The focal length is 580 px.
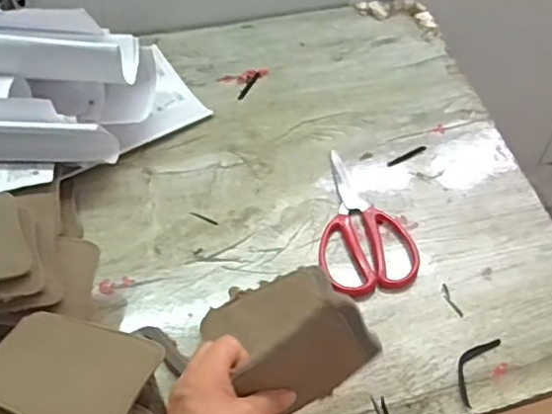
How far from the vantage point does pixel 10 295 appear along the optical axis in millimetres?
476

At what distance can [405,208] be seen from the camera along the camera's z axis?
2.058ft

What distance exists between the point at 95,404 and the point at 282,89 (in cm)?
47.2

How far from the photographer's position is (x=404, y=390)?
49.4 cm

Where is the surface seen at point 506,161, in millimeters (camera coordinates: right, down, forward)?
(273, -54, 669)

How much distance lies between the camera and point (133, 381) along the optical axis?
422 millimetres

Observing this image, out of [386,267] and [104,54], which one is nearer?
[386,267]

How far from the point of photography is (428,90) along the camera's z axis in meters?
0.753

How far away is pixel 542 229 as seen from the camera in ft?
1.965

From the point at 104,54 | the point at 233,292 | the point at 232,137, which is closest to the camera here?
the point at 233,292

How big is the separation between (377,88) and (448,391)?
0.416 m

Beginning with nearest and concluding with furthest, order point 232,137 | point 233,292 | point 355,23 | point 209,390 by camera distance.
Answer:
point 209,390
point 233,292
point 232,137
point 355,23

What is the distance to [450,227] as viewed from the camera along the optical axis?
0.608 metres

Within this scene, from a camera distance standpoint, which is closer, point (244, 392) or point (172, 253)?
point (244, 392)

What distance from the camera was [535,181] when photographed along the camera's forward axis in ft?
4.324

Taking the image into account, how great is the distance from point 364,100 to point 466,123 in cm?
13.1

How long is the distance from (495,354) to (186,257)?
1.045ft

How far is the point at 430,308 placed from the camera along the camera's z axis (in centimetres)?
54.6

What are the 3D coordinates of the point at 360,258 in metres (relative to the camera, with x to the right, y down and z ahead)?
(0.087, 0.053, 0.582)

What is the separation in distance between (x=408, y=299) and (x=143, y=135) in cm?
36.9

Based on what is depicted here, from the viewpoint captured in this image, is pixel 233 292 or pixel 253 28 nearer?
pixel 233 292

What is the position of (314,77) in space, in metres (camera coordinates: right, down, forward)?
(0.053, -0.166, 0.772)

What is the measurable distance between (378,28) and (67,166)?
0.464 meters
